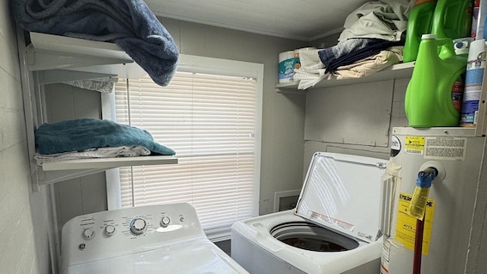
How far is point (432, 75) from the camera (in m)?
1.17
